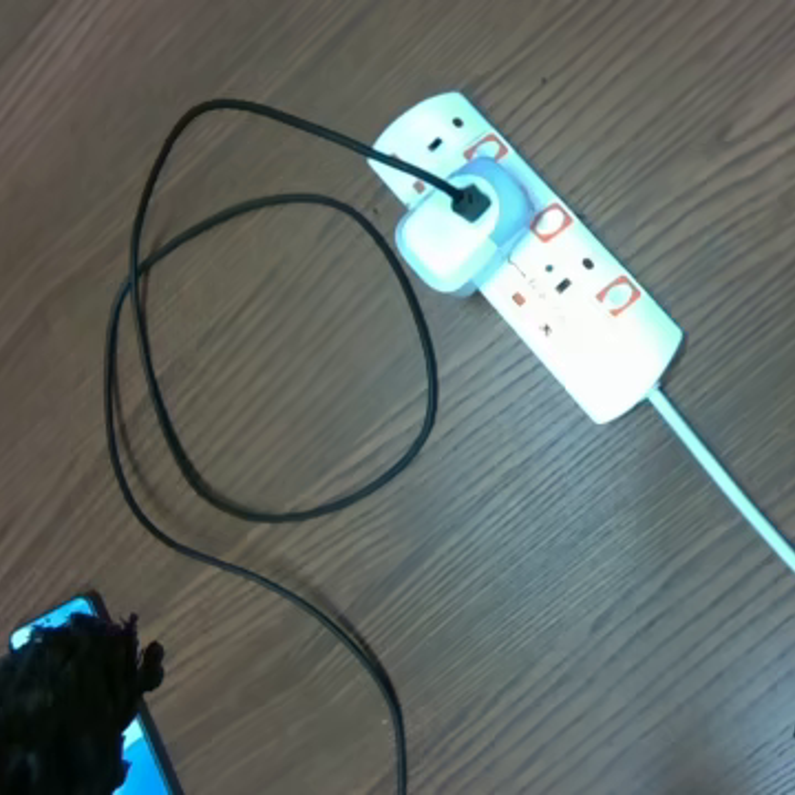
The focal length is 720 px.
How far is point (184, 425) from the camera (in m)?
0.47
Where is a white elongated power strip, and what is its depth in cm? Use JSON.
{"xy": [562, 290], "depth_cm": 38.1}
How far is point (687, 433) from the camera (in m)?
0.38
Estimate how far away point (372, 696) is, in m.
0.43
